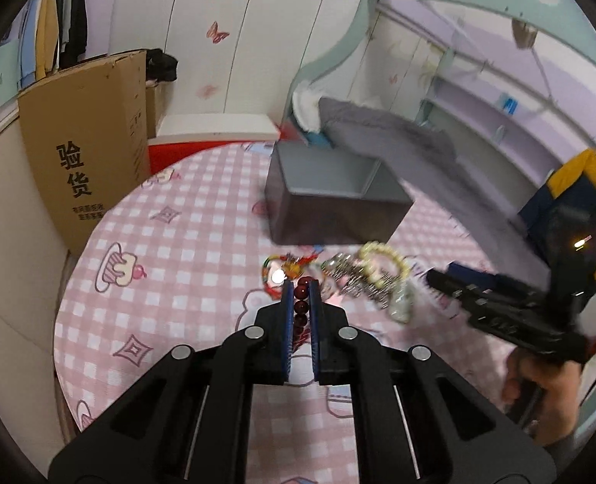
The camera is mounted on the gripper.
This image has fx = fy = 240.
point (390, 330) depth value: 20 centimeters.
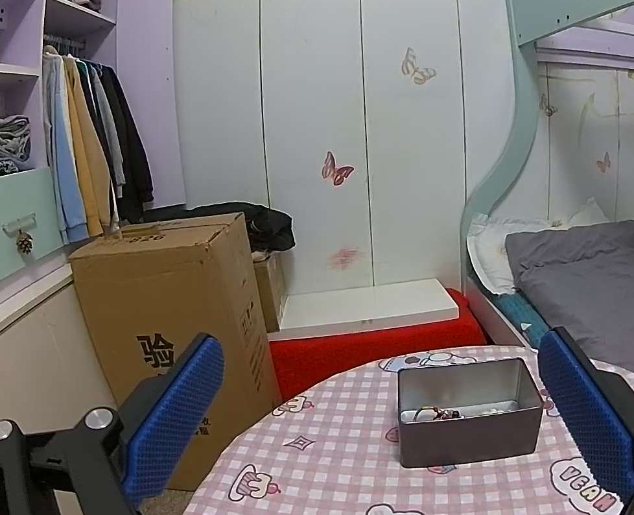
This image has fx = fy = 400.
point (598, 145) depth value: 141 centimeters.
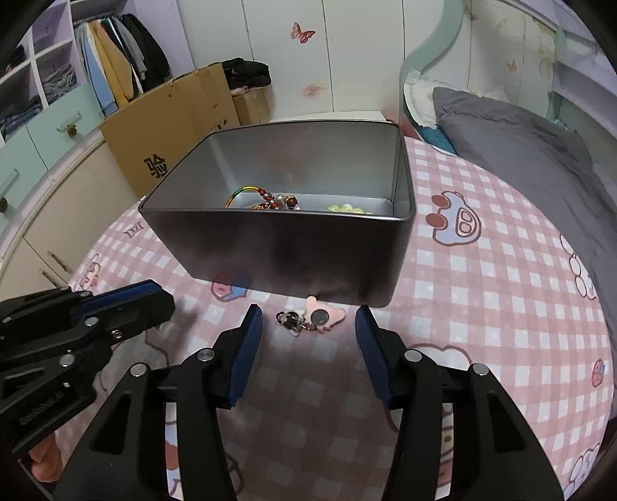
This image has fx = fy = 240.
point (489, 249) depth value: 14 centimeters.
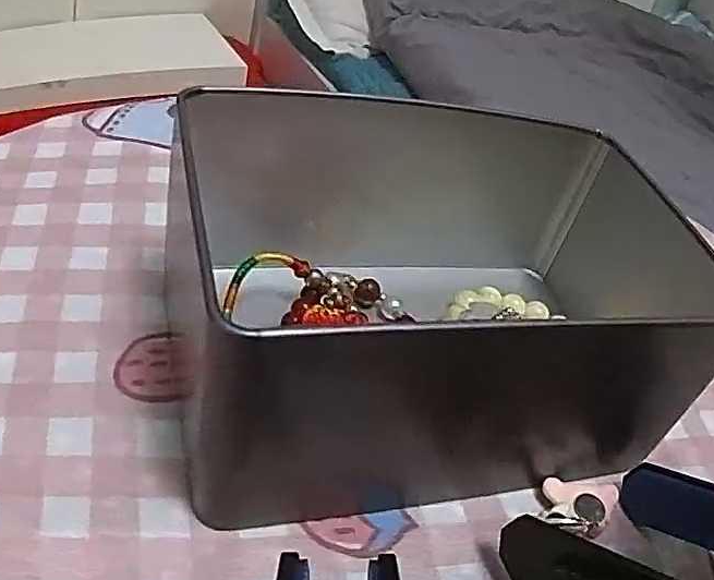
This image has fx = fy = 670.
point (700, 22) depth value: 166 centimeters.
